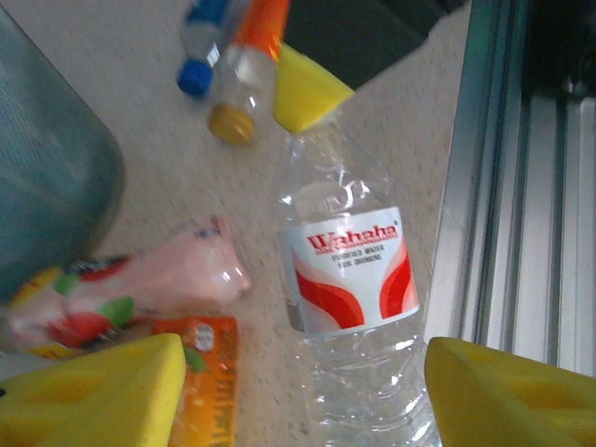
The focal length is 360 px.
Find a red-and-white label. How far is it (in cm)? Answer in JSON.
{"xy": [346, 264], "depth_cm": 15.0}
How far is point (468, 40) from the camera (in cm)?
36.9
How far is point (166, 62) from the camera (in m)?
0.401
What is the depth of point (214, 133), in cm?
33.3
